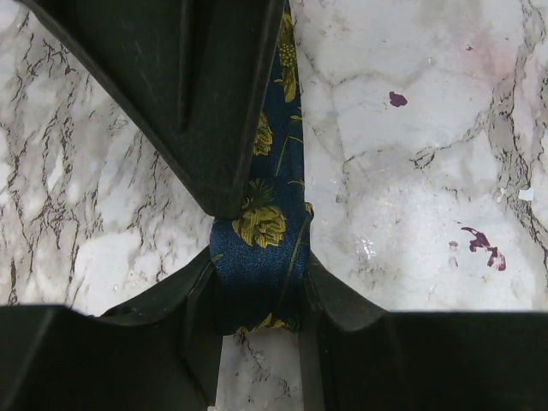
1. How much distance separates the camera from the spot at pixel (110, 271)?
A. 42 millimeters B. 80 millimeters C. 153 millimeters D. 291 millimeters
C
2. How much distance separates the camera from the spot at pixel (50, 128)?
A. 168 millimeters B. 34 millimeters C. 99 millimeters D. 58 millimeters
A
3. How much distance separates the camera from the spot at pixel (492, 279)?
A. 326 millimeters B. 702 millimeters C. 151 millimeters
C
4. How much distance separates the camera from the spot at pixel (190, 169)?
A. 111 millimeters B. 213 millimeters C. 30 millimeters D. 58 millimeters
A
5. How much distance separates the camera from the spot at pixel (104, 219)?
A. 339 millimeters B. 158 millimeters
B
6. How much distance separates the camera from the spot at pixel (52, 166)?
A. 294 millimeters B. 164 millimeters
B
